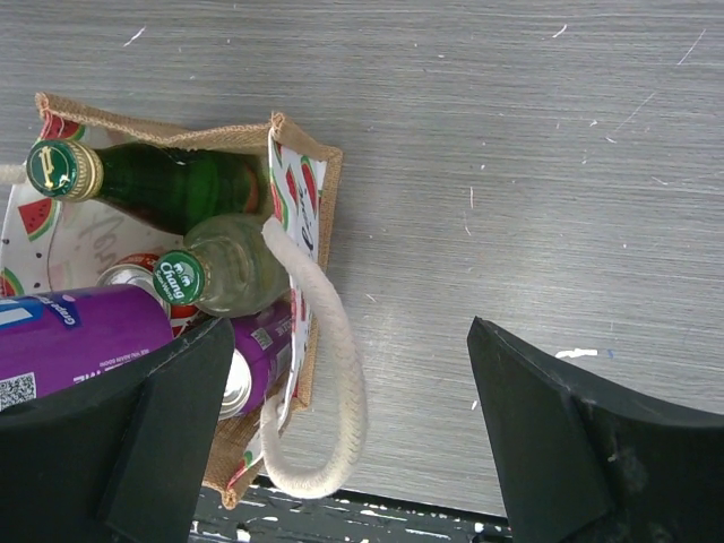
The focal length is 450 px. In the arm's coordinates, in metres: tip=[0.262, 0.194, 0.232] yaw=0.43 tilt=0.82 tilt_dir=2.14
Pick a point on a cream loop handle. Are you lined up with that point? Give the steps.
Cream loop handle: at (320, 481)
Where the gripper would land if lowered vertically: (349, 329)
Offset right in the picture ~ -0.010 m
Offset up in the picture ~ -0.051 m
Picture right, in the arm's axes = (cos(yaw), sin(yaw)) = (cos(0.43), sin(0.43)) = (0.909, 0.417)
Picture up, in the arm's axes = (-sin(yaw), cos(yaw)) = (-0.417, 0.909)
Move = offset right * picture right + offset up * picture up = -0.010 * (0.909, 0.417) + (-0.051) * (-0.417, 0.909) = (0.012, -0.051) m
Goal = tip + move = (0.262, 0.194) + (0.012, -0.051) = (0.274, 0.143) m
Distance to move = sqrt(0.012**2 + (-0.051)**2) = 0.052 m
Lined up (within 0.02 m)? 0.052 >= 0.02, so no
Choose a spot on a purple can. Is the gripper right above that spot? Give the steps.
Purple can: at (66, 336)
Where the gripper would land if lowered vertically: (349, 329)
Offset right in the picture ~ -0.125 m
Offset up in the picture ~ -0.010 m
Picture right, in the arm's axes = (cos(yaw), sin(yaw)) = (cos(0.43), sin(0.43)) = (0.909, 0.417)
Picture up, in the arm's axes = (-sin(yaw), cos(yaw)) = (-0.417, 0.909)
Move = offset right * picture right + offset up * picture up = -0.125 * (0.909, 0.417) + (-0.010) * (-0.417, 0.909) = (-0.109, -0.061) m
Goal = tip + move = (0.262, 0.194) + (-0.109, -0.061) = (0.153, 0.133) m
Distance to move = sqrt((-0.109)**2 + (-0.061)**2) = 0.125 m
Lined up (within 0.02 m)? 0.125 >= 0.02, so no
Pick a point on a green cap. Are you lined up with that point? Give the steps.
Green cap: at (179, 277)
Where the gripper would land if lowered vertically: (349, 329)
Offset right in the picture ~ -0.090 m
Offset up in the picture ~ 0.014 m
Picture right, in the arm's axes = (cos(yaw), sin(yaw)) = (cos(0.43), sin(0.43)) = (0.909, 0.417)
Picture up, in the arm's axes = (-sin(yaw), cos(yaw)) = (-0.417, 0.909)
Move = offset right * picture right + offset up * picture up = -0.090 * (0.909, 0.417) + 0.014 * (-0.417, 0.909) = (-0.088, -0.025) m
Goal = tip + move = (0.262, 0.194) + (-0.088, -0.025) = (0.174, 0.169) m
Distance to move = sqrt((-0.088)**2 + (-0.025)**2) = 0.091 m
Lined up (within 0.02 m)? 0.091 >= 0.02, so no
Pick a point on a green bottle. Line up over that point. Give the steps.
Green bottle: at (172, 189)
Where the gripper would land if lowered vertically: (349, 329)
Offset right in the picture ~ -0.117 m
Offset up in the picture ~ 0.060 m
Picture right, in the arm's axes = (cos(yaw), sin(yaw)) = (cos(0.43), sin(0.43)) = (0.909, 0.417)
Picture up, in the arm's axes = (-sin(yaw), cos(yaw)) = (-0.417, 0.909)
Move = offset right * picture right + offset up * picture up = -0.117 * (0.909, 0.417) + 0.060 * (-0.417, 0.909) = (-0.131, 0.006) m
Goal = tip + move = (0.262, 0.194) + (-0.131, 0.006) = (0.131, 0.200) m
Distance to move = sqrt((-0.131)**2 + 0.006**2) = 0.131 m
Lined up to begin with (within 0.02 m)? 0.131 >= 0.02, so no
